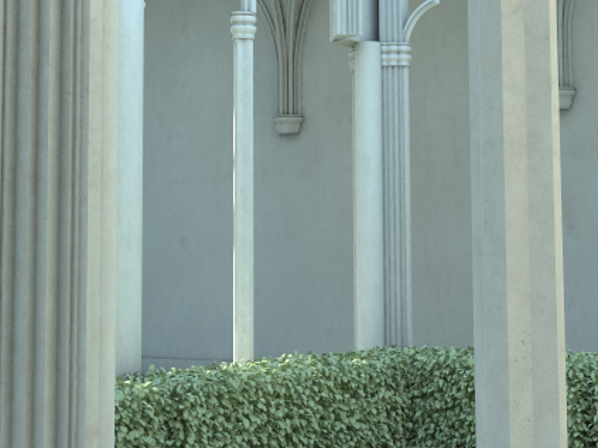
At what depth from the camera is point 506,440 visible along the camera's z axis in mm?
2578

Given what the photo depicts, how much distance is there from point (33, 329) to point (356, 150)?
9.68m

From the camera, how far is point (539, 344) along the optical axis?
2596 millimetres

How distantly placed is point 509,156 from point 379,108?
10.5m

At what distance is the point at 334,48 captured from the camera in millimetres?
18885

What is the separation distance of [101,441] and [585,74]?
13463 millimetres

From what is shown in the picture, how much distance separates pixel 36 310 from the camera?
3.49 meters

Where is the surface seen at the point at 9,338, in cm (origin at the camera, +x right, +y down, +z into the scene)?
(-78, 31, 349)

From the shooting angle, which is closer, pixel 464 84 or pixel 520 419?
pixel 520 419

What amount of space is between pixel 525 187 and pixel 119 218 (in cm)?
756

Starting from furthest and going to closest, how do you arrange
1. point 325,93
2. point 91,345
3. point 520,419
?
point 325,93, point 91,345, point 520,419

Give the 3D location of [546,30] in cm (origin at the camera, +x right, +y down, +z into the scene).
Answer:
(53, -41, 262)

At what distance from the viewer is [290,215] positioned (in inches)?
761

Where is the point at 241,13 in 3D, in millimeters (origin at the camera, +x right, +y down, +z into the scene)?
(-529, -1929, 11468)

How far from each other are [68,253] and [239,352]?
26.2 feet

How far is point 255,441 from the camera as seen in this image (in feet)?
32.1

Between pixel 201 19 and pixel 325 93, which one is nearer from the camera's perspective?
pixel 325 93

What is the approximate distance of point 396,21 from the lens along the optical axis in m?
13.0

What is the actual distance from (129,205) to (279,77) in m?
9.60

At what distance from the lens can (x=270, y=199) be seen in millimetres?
19586

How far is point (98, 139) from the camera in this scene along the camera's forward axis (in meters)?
3.52

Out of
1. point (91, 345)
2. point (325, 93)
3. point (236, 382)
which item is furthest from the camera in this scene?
point (325, 93)
